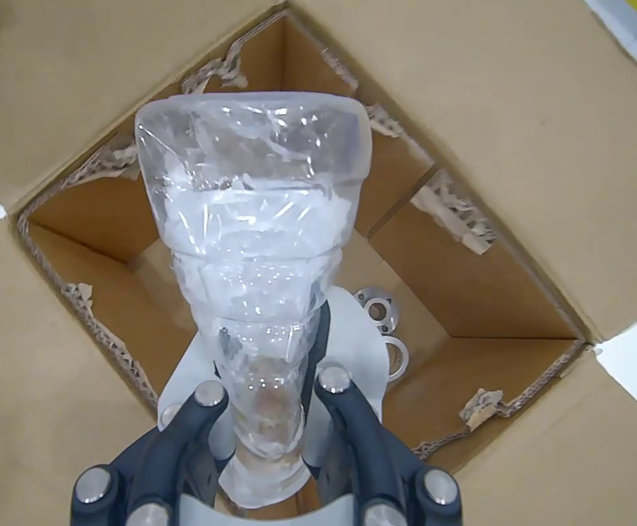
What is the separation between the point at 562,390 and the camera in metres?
0.198

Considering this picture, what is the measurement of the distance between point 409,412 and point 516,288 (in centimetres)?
13.2

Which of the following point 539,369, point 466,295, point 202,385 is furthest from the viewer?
point 466,295

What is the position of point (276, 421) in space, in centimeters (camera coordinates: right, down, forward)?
(-1.3, 4.9, 9.4)

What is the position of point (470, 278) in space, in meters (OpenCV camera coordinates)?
(0.122, 0.015, 0.273)

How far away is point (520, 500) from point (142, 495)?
8.74 inches

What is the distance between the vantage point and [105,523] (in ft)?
0.170

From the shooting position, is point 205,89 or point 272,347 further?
point 205,89

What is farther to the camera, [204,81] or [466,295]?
[466,295]

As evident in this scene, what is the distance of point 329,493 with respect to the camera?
3.02 inches

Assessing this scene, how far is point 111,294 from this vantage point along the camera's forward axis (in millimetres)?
233

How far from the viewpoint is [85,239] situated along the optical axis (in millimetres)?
253

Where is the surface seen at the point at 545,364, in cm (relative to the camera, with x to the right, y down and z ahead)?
(14.7, 6.7, 21.5)

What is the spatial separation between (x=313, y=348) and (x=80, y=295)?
0.551 feet

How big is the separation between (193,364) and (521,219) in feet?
0.723

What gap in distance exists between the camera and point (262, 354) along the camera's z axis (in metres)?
0.085

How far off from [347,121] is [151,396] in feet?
0.594

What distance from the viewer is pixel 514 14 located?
22.5cm

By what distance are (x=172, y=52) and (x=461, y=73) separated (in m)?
0.189

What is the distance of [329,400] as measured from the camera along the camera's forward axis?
0.261 feet

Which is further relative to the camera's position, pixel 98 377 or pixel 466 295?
pixel 466 295

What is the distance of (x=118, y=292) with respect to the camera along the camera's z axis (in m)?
0.250

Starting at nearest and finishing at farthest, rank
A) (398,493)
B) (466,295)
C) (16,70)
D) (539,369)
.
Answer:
(398,493) → (16,70) → (539,369) → (466,295)
